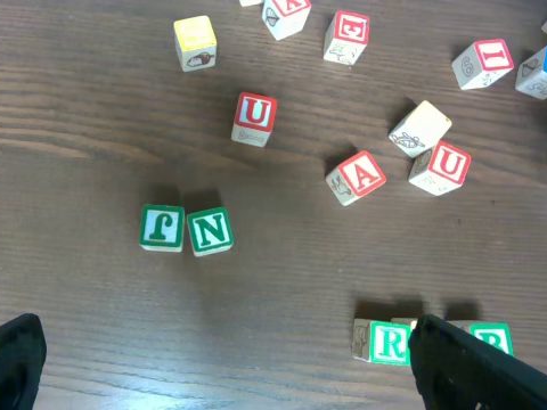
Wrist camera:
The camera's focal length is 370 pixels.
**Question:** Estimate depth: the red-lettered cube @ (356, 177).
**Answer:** Approx. 28.7 centimetres

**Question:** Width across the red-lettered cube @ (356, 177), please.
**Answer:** Approx. 3.9 centimetres

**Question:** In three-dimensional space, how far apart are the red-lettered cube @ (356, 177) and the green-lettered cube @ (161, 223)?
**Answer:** Approx. 15.3 centimetres

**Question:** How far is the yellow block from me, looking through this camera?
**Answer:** Approx. 30.6 centimetres

